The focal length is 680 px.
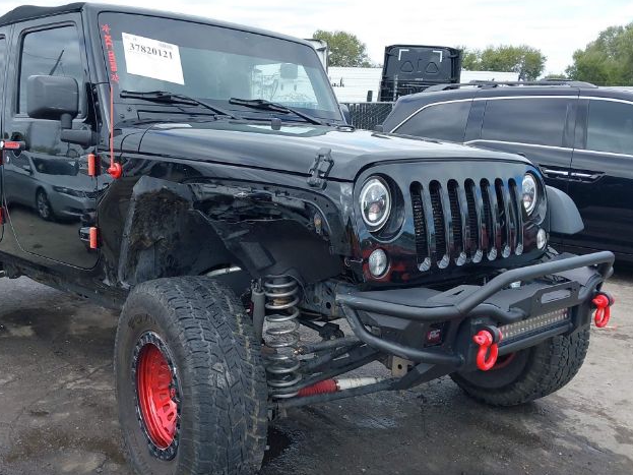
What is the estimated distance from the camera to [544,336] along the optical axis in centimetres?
263

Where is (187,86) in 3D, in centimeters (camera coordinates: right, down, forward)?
(-63, -74, 333)

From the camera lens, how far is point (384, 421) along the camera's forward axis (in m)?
3.64

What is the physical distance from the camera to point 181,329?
8.15ft

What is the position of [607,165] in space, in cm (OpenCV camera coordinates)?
(266, -66, 649)

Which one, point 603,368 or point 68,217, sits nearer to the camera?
point 68,217

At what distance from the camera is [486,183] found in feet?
8.94

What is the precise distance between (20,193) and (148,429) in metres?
1.59

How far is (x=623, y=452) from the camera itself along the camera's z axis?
3446 millimetres

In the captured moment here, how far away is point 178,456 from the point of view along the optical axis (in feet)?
8.21

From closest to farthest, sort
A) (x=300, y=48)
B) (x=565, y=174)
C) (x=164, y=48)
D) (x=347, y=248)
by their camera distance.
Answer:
(x=347, y=248) < (x=164, y=48) < (x=300, y=48) < (x=565, y=174)

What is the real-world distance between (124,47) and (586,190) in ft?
15.8

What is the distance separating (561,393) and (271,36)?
267cm

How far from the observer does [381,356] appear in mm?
2635

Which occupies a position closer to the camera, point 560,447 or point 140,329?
point 140,329

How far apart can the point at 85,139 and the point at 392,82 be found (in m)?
12.8

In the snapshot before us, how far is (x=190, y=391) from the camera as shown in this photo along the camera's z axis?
2.42 metres

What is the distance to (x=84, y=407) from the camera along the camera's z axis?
3626 mm

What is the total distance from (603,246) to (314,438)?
421cm

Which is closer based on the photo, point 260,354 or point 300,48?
point 260,354

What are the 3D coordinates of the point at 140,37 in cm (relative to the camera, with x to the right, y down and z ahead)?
(-85, -97, 327)

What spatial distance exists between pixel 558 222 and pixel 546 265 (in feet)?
2.44

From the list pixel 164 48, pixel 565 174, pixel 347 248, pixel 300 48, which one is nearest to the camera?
pixel 347 248
